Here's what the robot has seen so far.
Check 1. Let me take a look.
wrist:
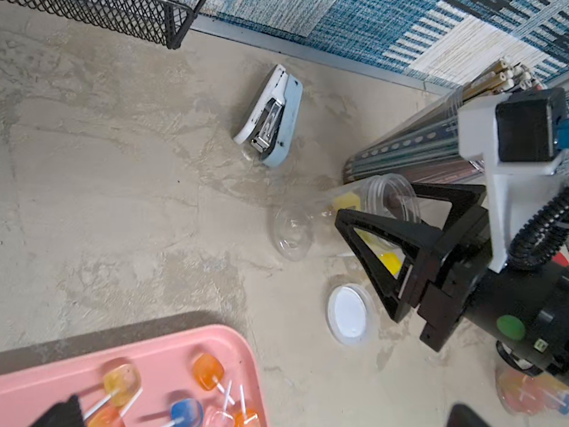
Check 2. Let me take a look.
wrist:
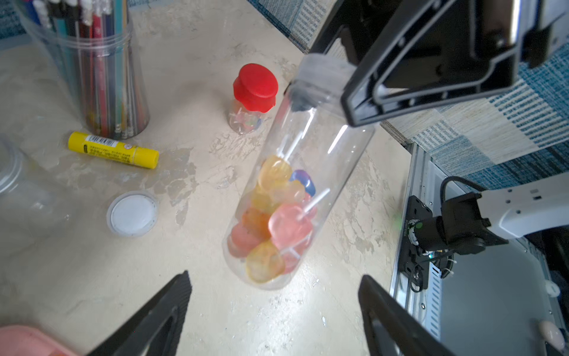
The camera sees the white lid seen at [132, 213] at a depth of 25.7 centimetres.
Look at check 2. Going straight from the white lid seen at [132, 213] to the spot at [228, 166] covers 14.6 centimetres.
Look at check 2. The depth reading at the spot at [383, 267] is 38.5 centimetres.
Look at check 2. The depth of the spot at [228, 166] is 34.0 centimetres.
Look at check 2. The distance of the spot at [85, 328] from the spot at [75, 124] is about 23.8 centimetres.
